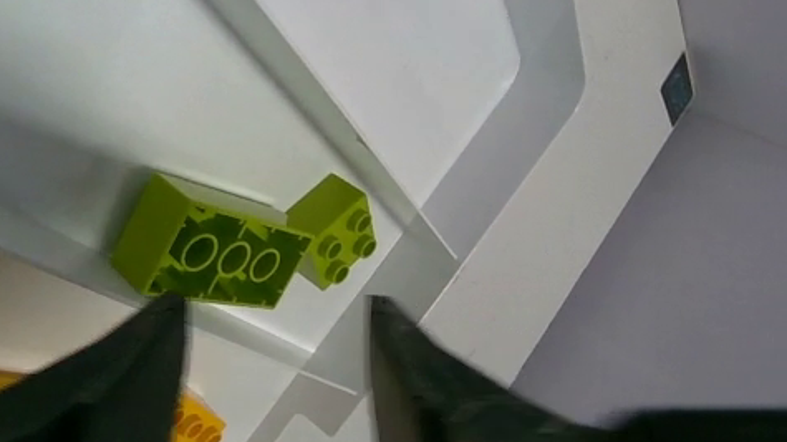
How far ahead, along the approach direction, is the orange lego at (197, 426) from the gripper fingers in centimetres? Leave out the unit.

1.8

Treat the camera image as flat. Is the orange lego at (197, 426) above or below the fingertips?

below

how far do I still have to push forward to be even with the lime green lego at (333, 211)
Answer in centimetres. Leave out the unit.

8.1

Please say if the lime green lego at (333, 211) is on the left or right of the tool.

right

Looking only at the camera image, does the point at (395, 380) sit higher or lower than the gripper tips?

lower

